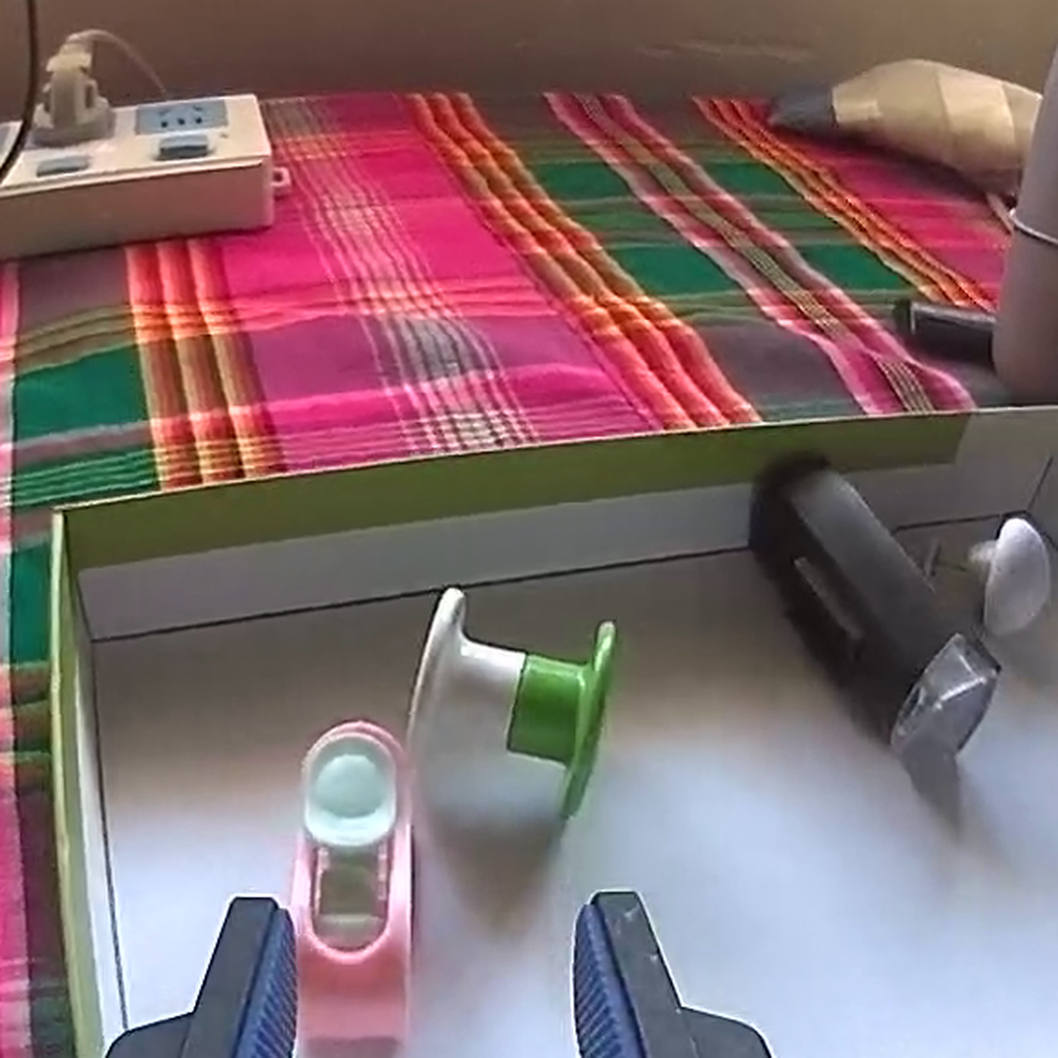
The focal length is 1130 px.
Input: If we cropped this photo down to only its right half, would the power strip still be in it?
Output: no
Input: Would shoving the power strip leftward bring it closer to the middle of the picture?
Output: no
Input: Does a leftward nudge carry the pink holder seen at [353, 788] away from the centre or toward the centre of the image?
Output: away from the centre
